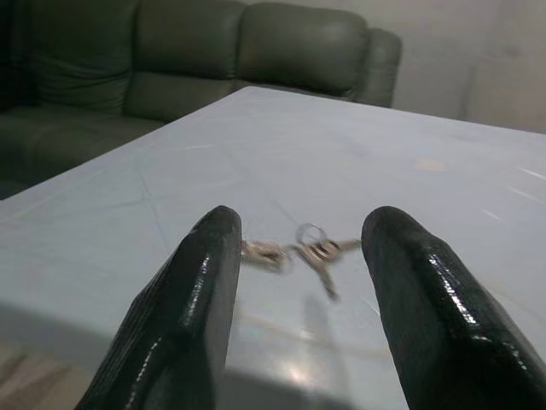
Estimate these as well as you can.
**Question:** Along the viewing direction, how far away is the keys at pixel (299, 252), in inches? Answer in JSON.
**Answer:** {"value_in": 9.5}

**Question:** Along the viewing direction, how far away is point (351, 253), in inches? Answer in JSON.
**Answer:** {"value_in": 9.8}

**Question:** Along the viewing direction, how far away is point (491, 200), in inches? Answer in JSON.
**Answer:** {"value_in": 14.9}

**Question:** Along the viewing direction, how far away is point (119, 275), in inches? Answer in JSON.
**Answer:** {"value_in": 7.9}

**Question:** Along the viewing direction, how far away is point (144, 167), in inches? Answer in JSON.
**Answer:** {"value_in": 13.1}

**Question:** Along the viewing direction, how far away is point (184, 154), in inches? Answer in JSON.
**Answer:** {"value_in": 14.9}

